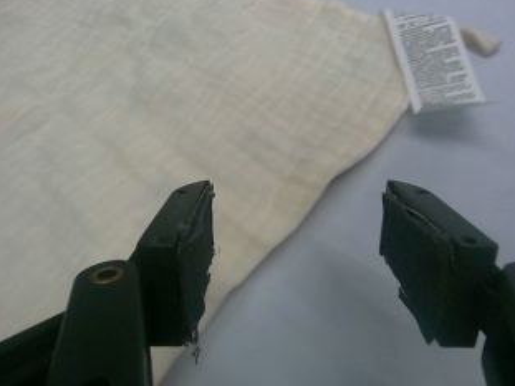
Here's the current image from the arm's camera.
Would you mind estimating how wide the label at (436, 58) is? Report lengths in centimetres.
roughly 3.6 centimetres

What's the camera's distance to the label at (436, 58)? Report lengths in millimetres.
It's 182 millimetres away.

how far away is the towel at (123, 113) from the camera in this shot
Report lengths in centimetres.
That's 18.2 centimetres.

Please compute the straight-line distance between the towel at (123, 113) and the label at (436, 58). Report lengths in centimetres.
Approximately 16.1 centimetres.

